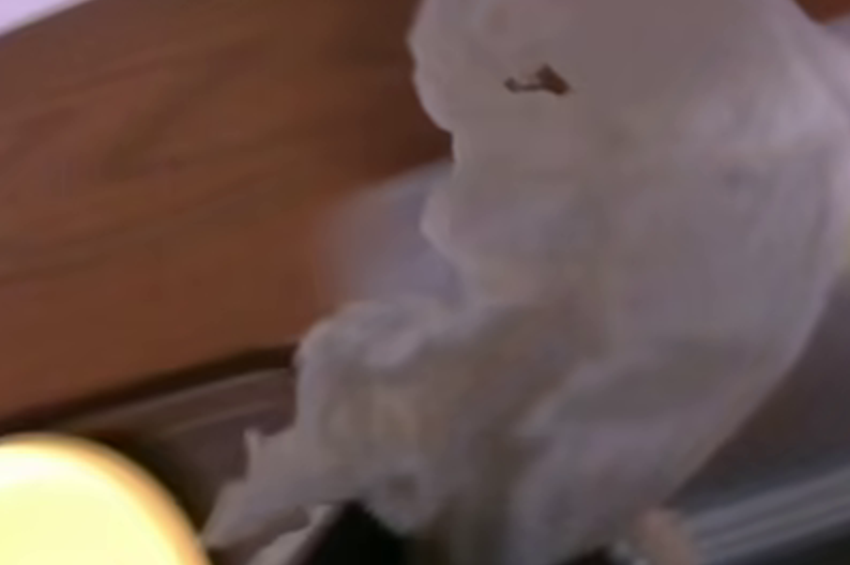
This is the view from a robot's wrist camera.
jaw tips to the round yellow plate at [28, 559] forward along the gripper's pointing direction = 15cm.
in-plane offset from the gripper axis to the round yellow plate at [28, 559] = 18cm to the left, 17cm down.
